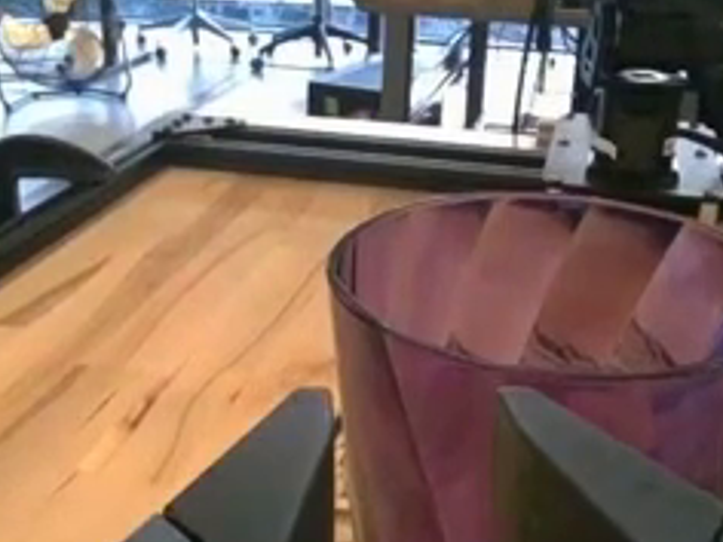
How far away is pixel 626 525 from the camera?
7.3 cm

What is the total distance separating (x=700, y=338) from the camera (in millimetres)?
219

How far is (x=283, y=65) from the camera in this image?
16.508 feet

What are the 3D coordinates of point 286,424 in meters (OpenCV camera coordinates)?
(-0.007, 0.015, 0.096)

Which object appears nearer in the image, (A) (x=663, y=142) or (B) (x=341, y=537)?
(B) (x=341, y=537)

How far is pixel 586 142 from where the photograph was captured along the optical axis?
2.465 ft

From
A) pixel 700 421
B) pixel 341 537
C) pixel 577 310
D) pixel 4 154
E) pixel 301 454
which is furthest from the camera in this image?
pixel 4 154

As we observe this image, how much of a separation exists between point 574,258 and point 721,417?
0.246 ft

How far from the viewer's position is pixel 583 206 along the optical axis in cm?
24.2

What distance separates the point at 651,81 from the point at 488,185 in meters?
0.146

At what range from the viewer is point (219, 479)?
0.265 ft

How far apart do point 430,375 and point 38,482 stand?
290mm

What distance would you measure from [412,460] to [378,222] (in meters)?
0.059

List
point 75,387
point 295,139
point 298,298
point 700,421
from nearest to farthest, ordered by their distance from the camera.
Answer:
1. point 700,421
2. point 75,387
3. point 298,298
4. point 295,139

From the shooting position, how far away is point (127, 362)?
515mm

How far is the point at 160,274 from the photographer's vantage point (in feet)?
2.054

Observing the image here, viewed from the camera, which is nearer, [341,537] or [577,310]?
[577,310]

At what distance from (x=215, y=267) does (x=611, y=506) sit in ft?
1.868

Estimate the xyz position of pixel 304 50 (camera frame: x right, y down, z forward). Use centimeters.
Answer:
(-29.6, -113.4, 510.1)

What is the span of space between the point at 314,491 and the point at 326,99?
117.85 inches

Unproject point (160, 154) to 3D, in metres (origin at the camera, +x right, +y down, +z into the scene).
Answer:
(-0.169, -0.098, 0.831)

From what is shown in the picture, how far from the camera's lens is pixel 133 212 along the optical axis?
2.396ft

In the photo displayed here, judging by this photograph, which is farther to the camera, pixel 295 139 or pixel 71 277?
pixel 295 139
